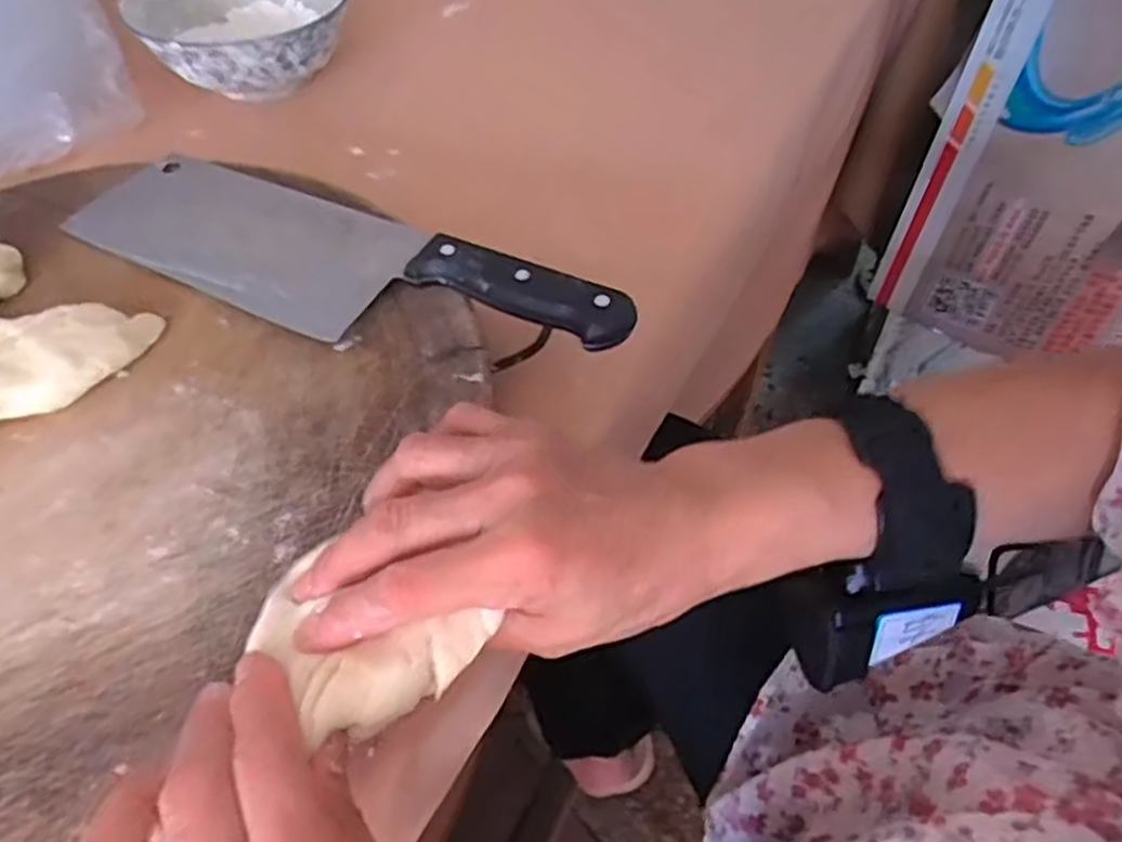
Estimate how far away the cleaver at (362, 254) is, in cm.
39.7
